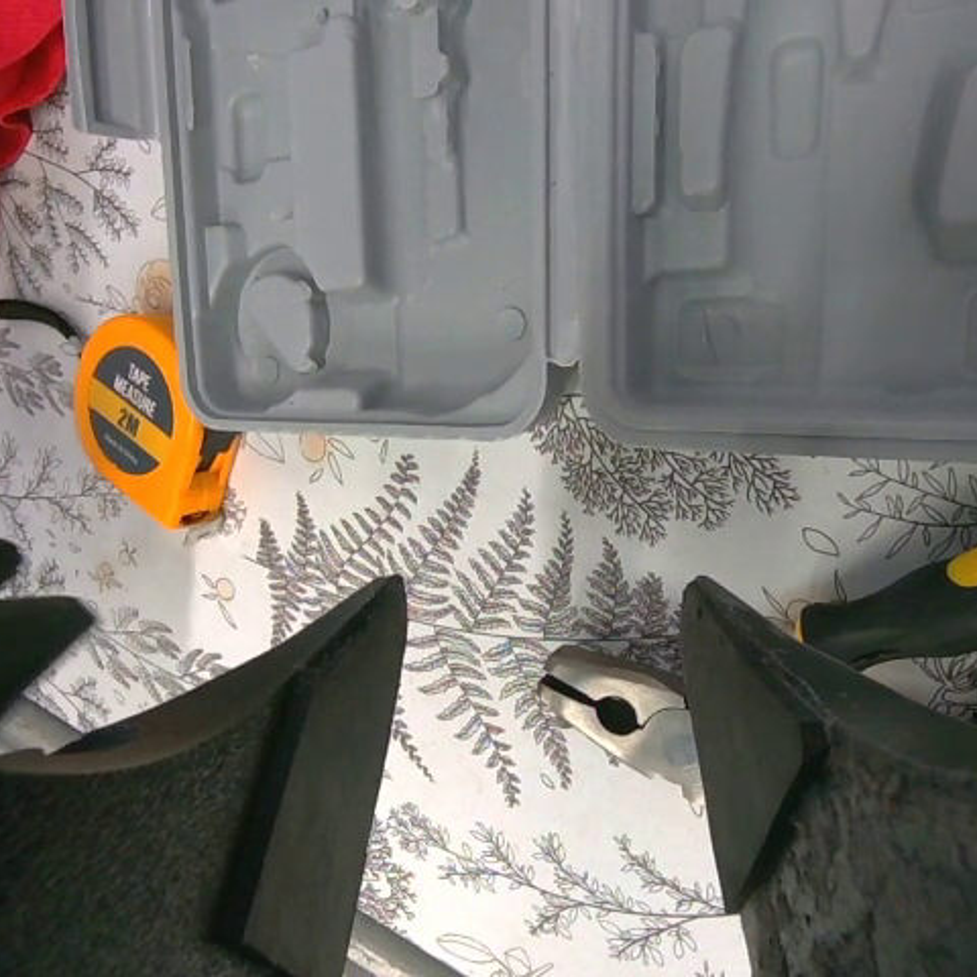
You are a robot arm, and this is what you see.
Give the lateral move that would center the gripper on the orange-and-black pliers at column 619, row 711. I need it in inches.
right by 0.7
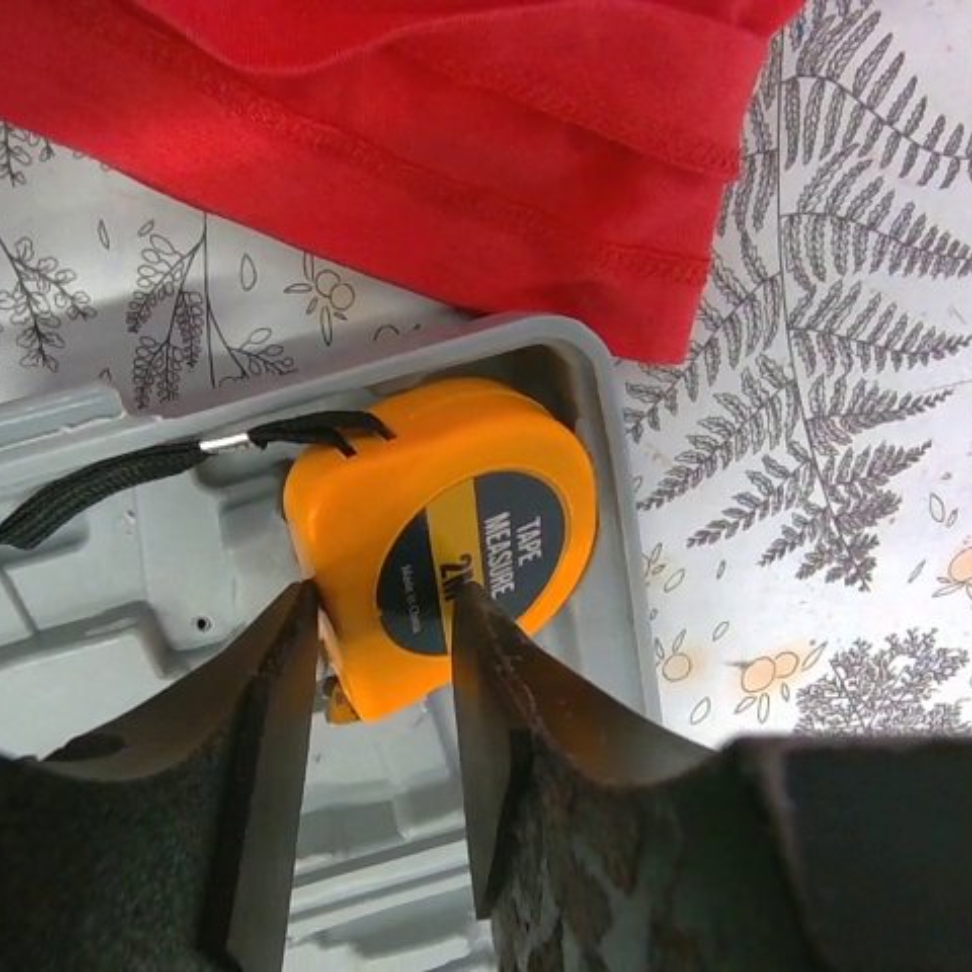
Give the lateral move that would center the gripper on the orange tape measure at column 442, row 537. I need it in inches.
right by 0.4
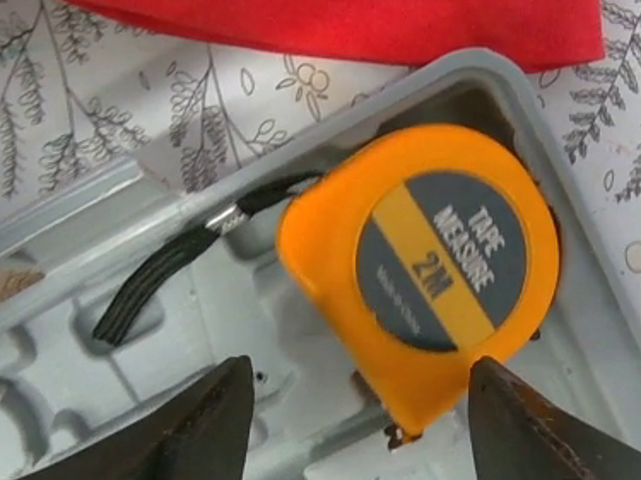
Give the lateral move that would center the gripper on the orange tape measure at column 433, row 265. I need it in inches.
right by 0.6
